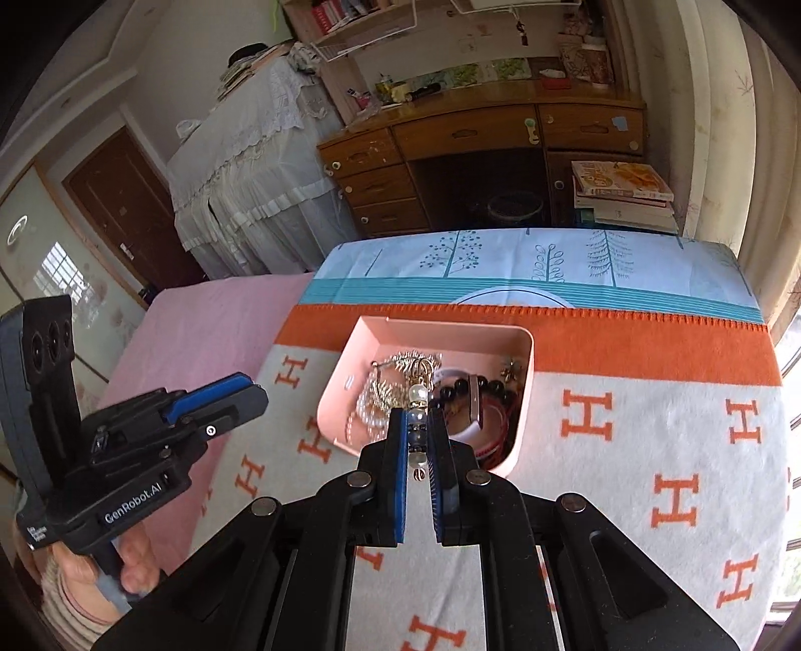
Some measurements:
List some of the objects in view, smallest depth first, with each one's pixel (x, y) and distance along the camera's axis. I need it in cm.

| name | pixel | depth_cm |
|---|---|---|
| black bead bracelet | [496, 388] | 26.0 |
| pink plastic box | [479, 349] | 29.4 |
| stack of books | [626, 195] | 52.7 |
| white lace cloth | [267, 104] | 93.5 |
| wooden desk | [391, 167] | 102.6 |

